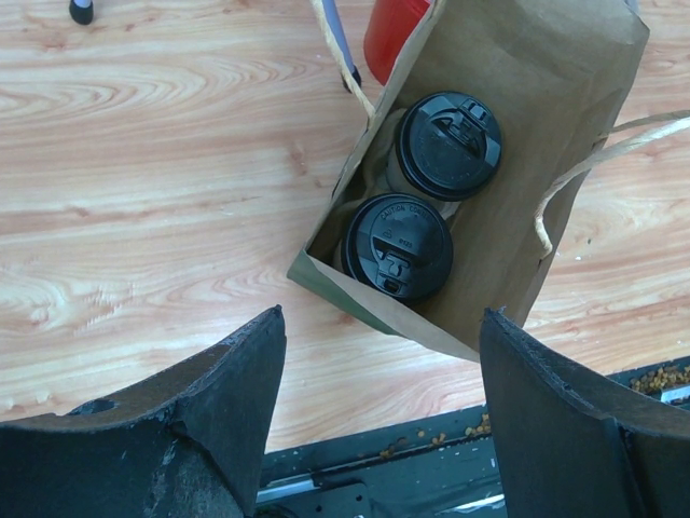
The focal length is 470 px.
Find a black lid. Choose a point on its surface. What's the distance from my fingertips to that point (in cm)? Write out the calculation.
Where the fingertips would meet: pixel (382, 318), depth: about 14.9 cm
Black lid: pixel (450, 137), depth: about 37.9 cm
Forward = object depth - fingertip depth = 37.9 - 14.9 = 23.0 cm
Right of the fingertips: about 5.3 cm
Down from the fingertips: about -12.0 cm
Distance = sqrt(forward^2 + right^2 + down^2) = sqrt(23.0^2 + 5.3^2 + (-12.0)^2) = 26.5 cm
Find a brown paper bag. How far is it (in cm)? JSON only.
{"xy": [541, 56], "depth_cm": 31.8}
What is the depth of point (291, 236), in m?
0.47
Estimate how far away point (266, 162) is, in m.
0.48
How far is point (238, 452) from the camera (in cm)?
10.0
